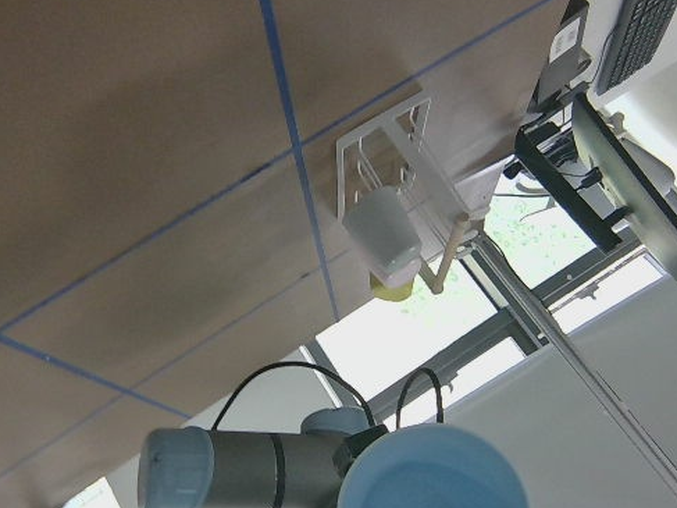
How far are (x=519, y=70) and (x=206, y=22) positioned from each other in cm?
49.6

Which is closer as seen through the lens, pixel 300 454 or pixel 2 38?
pixel 2 38

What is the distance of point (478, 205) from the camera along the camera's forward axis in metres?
0.969

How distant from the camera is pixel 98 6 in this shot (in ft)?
1.216

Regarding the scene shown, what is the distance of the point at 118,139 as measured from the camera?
0.432 m

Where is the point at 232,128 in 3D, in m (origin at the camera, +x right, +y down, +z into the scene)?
(-0.083, -0.098, 0.506)

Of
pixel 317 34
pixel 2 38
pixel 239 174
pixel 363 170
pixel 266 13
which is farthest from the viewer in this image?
pixel 363 170

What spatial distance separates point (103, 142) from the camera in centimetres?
42.4

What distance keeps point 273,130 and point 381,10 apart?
5.36 inches

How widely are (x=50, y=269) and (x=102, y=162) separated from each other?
9.1 centimetres

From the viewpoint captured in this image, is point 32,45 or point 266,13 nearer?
point 32,45

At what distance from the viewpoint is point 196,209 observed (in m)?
0.534

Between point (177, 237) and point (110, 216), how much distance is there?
79 millimetres

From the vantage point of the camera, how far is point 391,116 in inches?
25.91

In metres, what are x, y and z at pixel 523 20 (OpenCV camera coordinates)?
(0.205, -0.260, 0.739)

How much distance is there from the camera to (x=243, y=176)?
0.552 m

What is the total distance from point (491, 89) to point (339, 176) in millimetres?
253

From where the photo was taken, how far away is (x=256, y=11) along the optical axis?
0.455 metres

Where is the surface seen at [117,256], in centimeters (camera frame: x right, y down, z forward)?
(-17.3, 0.2, 50.0)

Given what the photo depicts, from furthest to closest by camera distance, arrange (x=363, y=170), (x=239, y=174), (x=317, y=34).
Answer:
(x=363, y=170), (x=239, y=174), (x=317, y=34)

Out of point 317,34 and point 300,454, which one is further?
point 300,454

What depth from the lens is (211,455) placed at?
0.510 meters

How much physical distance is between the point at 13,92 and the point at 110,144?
0.252 ft
